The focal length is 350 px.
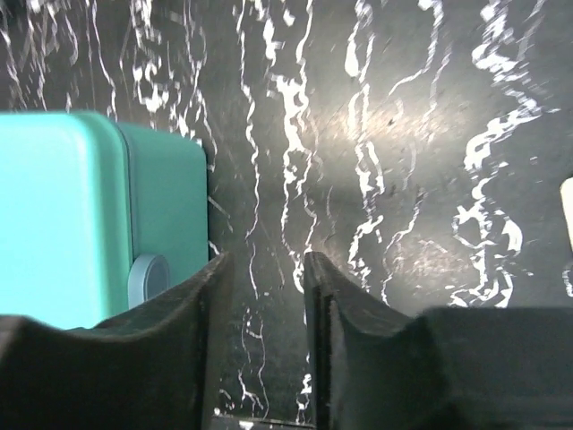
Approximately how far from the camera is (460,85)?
0.901 ft

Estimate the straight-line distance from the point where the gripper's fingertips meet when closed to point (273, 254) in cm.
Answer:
17.5

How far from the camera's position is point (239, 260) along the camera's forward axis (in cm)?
33.1

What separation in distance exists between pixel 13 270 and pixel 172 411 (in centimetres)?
17.3

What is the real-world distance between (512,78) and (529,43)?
2.6cm

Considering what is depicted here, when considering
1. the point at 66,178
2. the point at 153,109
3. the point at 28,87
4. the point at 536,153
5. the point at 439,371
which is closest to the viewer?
the point at 439,371

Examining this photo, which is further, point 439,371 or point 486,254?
point 486,254

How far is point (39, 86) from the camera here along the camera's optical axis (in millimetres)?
343

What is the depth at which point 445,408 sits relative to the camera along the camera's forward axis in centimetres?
3.3

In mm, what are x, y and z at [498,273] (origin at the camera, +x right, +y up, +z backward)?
(175, -46, -290)

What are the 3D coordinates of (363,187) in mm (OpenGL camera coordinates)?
(65, 26, -300)

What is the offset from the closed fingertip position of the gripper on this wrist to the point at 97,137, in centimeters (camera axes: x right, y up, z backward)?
(-9.0, 5.8, -3.1)

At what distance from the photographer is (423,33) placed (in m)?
0.27

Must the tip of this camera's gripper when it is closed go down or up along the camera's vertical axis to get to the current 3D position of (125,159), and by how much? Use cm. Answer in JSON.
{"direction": "up", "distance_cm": 5.0}

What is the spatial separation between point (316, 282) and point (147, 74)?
0.30m

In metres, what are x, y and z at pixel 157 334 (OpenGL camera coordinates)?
(-0.023, -0.021, -0.063)

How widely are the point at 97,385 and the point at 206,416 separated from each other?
2.43 inches

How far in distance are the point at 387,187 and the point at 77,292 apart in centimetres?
23.4

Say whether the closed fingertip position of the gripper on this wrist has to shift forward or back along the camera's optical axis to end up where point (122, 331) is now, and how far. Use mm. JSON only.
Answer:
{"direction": "back", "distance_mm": 83}

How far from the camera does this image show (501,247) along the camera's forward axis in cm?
28.6

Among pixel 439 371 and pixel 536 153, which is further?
pixel 536 153

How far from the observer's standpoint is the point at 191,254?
0.29 meters

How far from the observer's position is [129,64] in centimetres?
32.3

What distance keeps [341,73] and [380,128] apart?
55 millimetres

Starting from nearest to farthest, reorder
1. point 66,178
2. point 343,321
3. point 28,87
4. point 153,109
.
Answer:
point 343,321 → point 66,178 → point 153,109 → point 28,87

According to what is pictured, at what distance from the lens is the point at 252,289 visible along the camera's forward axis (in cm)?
33.2

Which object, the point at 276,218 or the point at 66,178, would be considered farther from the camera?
the point at 276,218
